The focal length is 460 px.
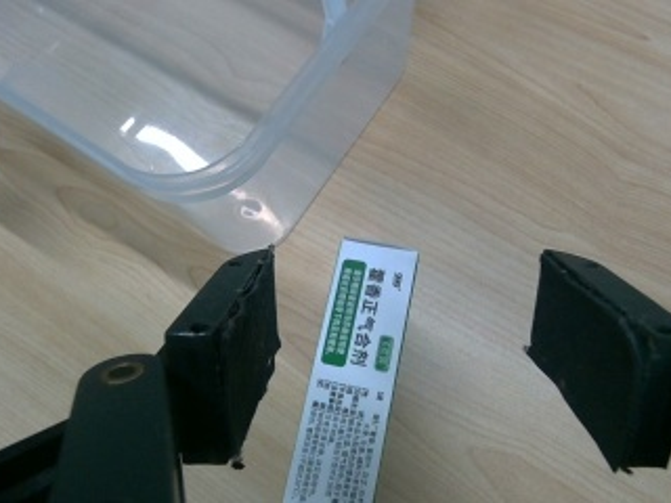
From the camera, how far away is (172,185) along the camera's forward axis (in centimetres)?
16.2

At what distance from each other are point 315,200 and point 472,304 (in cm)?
10.6

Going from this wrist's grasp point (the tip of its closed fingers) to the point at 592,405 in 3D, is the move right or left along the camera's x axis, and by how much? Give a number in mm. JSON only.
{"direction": "right", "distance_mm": 29}

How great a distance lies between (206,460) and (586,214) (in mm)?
247

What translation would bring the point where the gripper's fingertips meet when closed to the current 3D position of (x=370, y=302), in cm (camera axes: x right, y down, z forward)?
(-0.5, 1.1, 4.1)

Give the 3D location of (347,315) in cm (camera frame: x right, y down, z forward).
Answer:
(0.4, 2.1, 15.2)

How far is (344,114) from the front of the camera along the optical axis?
246 mm

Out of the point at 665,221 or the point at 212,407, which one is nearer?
the point at 212,407

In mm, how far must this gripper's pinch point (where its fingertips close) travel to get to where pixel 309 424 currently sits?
63

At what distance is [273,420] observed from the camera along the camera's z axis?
23.2 centimetres

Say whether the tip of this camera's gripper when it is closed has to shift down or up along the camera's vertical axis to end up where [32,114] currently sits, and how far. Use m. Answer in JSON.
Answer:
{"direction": "up", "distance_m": 0.061}

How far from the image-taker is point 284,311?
24.8 centimetres

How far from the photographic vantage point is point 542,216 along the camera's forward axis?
0.253m

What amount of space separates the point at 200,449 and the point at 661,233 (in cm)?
27.1

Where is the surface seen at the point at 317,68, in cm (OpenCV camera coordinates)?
(-0.7, -7.0, 17.4)

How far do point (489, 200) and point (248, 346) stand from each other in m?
0.210

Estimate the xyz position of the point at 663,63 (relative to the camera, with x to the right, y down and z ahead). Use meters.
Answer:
(0.211, -0.121, 0.277)

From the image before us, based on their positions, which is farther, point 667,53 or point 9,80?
point 9,80

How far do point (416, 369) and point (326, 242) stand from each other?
0.085 metres

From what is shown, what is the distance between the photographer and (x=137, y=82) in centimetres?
29.9

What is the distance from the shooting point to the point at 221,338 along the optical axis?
2.82 inches

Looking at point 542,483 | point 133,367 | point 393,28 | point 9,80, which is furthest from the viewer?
point 9,80

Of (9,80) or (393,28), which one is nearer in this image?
(393,28)

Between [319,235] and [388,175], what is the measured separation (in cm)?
5.5

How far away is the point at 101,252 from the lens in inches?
10.48

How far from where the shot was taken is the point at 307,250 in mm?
257

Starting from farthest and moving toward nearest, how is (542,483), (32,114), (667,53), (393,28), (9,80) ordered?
(9,80), (667,53), (393,28), (542,483), (32,114)
